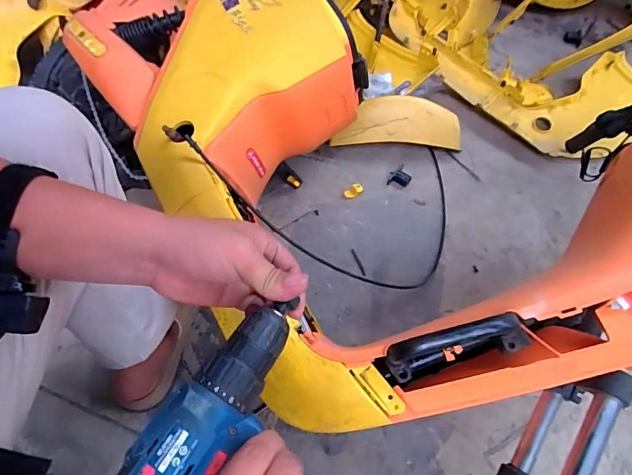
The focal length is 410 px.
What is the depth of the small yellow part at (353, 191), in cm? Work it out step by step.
Endpoints: (345, 198), (361, 185)
Real size ≈ 4.5 cm
Size in pixels = √((361 - 345)² + (198 - 185)²) = 21 px
Distance from the camera = focal length · real size / size in pixels = 410 · 4.5 / 21 = 87.9 cm
